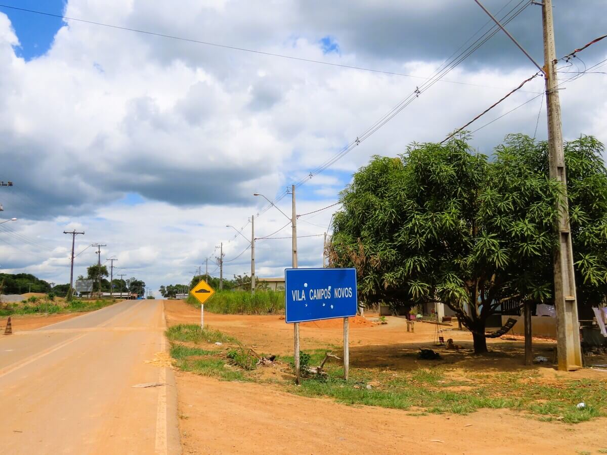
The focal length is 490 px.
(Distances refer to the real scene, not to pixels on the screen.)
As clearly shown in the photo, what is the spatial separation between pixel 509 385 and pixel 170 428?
8269mm

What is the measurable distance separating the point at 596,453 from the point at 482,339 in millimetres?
10358

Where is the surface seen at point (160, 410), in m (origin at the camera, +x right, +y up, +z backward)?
(-2.36, -3.01, -8.05)

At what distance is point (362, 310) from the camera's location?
158 feet

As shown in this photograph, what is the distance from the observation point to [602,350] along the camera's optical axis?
15.9 m

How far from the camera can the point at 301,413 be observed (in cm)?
833

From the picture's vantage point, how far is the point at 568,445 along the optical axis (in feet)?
21.8

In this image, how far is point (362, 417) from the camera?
8.23m

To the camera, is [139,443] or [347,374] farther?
[347,374]

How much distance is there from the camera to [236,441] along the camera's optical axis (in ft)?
21.2

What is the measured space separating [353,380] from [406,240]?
13.6ft

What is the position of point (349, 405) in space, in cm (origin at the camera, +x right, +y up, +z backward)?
(89, -343, -941)

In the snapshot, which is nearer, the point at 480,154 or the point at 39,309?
the point at 480,154

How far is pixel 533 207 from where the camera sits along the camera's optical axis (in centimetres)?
1255

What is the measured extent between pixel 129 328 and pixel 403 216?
20.6 m

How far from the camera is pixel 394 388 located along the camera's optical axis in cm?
1147

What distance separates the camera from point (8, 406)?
336 inches

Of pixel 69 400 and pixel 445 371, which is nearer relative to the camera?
pixel 69 400

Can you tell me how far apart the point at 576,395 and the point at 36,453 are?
32.0ft

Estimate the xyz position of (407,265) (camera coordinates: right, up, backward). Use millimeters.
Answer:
(2862, -1046, -13391)

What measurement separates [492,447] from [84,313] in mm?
52738

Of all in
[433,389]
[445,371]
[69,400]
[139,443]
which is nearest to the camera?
[139,443]

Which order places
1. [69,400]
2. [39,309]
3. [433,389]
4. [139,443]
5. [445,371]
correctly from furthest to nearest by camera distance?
1. [39,309]
2. [445,371]
3. [433,389]
4. [69,400]
5. [139,443]
